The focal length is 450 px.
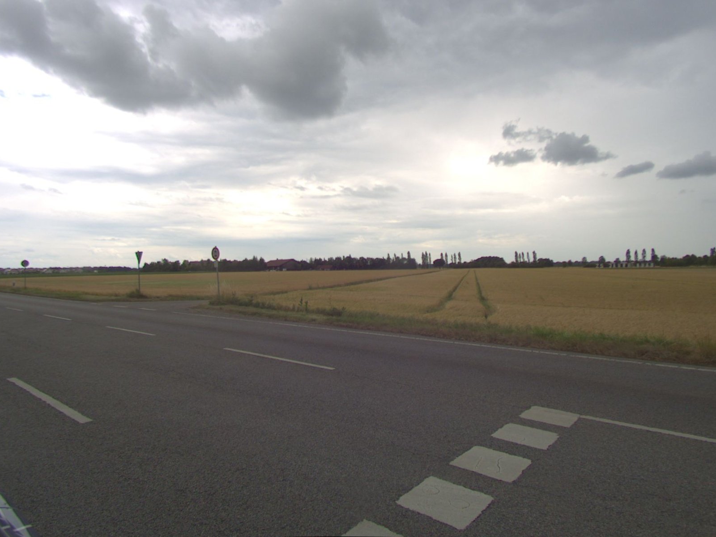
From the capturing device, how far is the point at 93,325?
13.1m

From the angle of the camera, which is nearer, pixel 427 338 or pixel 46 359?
pixel 46 359

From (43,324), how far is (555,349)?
14442mm

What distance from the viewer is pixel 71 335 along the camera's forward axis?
34.9ft

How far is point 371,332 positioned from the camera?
11.9 metres

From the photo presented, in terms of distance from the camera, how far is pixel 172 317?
52.6ft

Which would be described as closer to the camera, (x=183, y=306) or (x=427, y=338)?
(x=427, y=338)

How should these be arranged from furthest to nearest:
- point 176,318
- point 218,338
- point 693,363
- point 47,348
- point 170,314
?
point 170,314
point 176,318
point 218,338
point 47,348
point 693,363

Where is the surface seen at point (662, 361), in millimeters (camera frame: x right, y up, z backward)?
(5102, -1521, -7708)

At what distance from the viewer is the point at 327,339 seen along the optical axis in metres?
10.2

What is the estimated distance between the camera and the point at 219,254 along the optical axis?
20553mm

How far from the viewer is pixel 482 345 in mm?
9387

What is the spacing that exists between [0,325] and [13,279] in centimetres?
3179

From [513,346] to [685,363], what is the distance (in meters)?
2.81

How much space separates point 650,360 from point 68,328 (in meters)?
13.9

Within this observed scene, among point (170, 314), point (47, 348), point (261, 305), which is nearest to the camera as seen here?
point (47, 348)

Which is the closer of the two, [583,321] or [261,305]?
[583,321]

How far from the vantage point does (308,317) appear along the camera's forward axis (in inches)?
609

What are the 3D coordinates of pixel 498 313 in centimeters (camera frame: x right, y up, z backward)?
(538, -170, -1739)

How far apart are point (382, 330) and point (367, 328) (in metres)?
0.52

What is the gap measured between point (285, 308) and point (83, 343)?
11.3 meters

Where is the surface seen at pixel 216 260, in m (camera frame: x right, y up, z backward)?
(-6.60, 0.37, -20.62)

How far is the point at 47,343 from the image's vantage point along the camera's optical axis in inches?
369
